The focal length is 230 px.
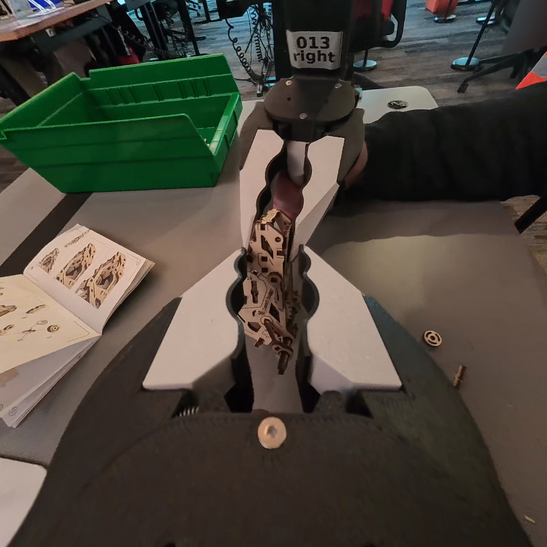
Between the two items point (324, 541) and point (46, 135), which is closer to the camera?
point (324, 541)

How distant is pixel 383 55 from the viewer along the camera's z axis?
97.41 inches

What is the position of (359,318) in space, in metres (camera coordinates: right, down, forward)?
(0.031, 0.016, 0.083)

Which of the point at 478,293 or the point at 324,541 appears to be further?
the point at 478,293

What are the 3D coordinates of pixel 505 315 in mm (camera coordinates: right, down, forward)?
(199, 36, 197)

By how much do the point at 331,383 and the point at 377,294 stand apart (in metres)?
0.177

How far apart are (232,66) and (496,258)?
3649 mm

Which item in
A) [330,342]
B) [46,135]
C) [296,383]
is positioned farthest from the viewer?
[46,135]

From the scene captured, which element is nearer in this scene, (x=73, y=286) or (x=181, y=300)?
(x=181, y=300)

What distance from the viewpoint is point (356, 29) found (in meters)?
1.404

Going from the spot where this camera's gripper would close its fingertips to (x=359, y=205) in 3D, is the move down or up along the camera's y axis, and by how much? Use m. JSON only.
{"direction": "up", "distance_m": 0.071}

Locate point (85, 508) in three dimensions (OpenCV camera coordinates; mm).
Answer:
(-32, 40, 40)

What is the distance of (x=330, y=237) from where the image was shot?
0.266 metres

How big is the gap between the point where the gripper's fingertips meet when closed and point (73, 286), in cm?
24.4

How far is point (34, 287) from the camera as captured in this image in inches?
10.54

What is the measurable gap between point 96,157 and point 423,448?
1.391 feet

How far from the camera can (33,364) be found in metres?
0.208

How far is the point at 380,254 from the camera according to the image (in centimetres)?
24.6

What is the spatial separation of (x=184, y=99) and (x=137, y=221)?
0.844 ft

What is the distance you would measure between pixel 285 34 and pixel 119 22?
7.743 ft

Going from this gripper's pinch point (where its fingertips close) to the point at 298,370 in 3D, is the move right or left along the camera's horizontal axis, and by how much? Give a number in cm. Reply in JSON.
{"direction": "right", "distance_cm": 2.0}

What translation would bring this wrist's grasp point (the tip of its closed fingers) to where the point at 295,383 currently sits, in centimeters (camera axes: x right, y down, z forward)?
(1.7, 10.5, 3.5)

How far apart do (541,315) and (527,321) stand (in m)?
0.014

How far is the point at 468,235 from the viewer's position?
0.247 meters

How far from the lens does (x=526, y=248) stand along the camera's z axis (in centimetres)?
23.0

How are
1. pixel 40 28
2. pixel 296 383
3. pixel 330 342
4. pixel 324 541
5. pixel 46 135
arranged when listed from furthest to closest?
pixel 40 28, pixel 46 135, pixel 296 383, pixel 330 342, pixel 324 541

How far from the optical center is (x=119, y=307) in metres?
0.245
